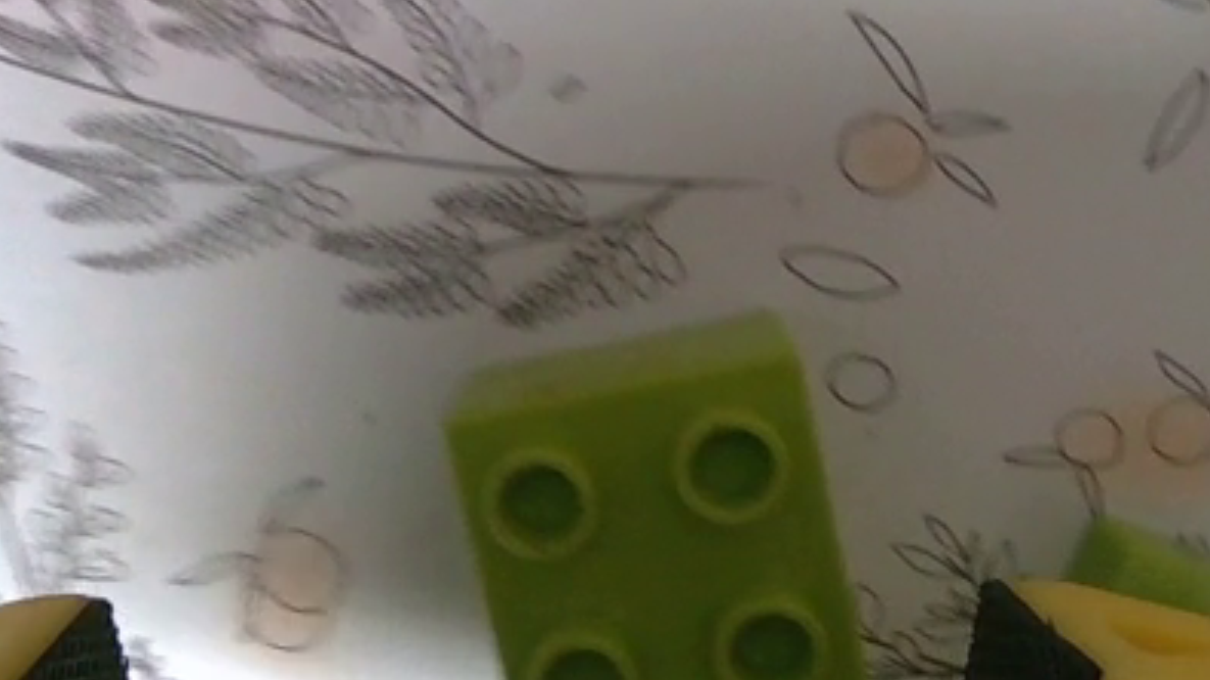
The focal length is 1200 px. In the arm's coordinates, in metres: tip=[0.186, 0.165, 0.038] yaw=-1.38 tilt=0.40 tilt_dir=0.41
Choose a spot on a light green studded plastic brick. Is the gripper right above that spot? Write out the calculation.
Light green studded plastic brick: pixel (693, 650)
Going straight down, the gripper lands at: (555, 604)
Offset right in the picture ≈ 0.012 m
Offset up in the picture ≈ -0.003 m
Picture right, in the arm's axes = (cos(yaw), sin(yaw)) = (cos(-1.38), sin(-1.38)) = (0.190, -0.982)
Picture up, in the arm's axes = (-sin(yaw), cos(yaw)) = (0.982, 0.190)
Move = offset right × picture right + offset up × picture up = 0.012 × (0.190, -0.982) + (-0.003) × (0.982, 0.190) = (-0.001, -0.012) m
New position = tip + move = (0.186, 0.165) + (-0.001, -0.012) = (0.185, 0.153) m
Distance to move = √((-0.001)² + (-0.012)²) = 0.012 m
Lined up (within 0.02 m)? 0.012 < 0.02, so yes
